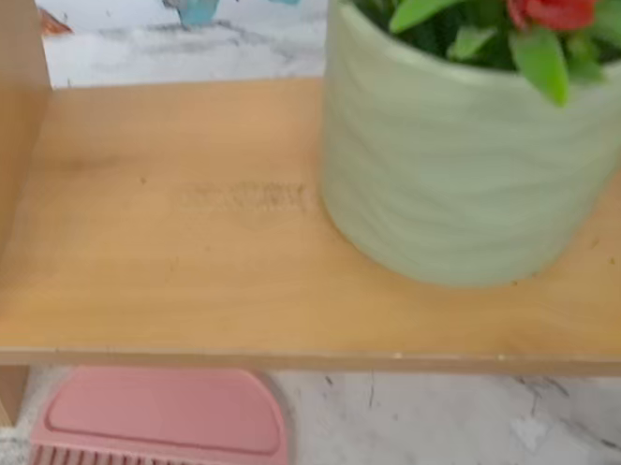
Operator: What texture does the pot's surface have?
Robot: The pot has a wavy, rippled texture.
Operator: Out of pixel [575, 14] and pixel [165, 265], which is closer in? Reply in plain English.
Robot: Comparing how far pixel [575, 14] and pixel [165, 265] are from the camera, the nearer is pixel [575, 14].
Operator: distance from camera to the potted plant near [468, 152]? Reply in plain English.
Robot: In this image, the depth of the potted plant near [468, 152] is roughly 20.0 cm.
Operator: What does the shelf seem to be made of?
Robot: Light-colored wood.
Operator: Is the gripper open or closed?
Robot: The gripper isn't visible in this photo, so it can't be told.
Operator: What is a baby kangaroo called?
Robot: A joey.
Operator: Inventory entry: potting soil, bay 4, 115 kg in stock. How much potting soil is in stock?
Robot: There are 115 kg of potting soil in stock.
Operator: Is distance camera to pixel [114, 460] smaller than 20 cm? True or false?
Robot: false
